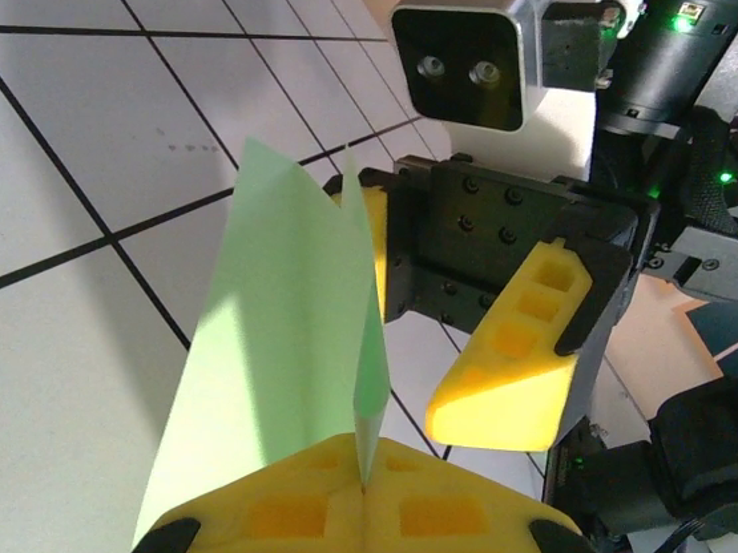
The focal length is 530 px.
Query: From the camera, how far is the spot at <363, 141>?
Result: About 17.3 inches from the camera.
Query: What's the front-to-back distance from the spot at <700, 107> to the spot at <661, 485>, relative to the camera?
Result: The spot at <661, 485> sits 6.5 inches further back.
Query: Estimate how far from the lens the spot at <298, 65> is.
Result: About 16.1 inches from the camera.
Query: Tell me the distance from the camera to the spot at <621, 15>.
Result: Estimated at 5.9 inches.
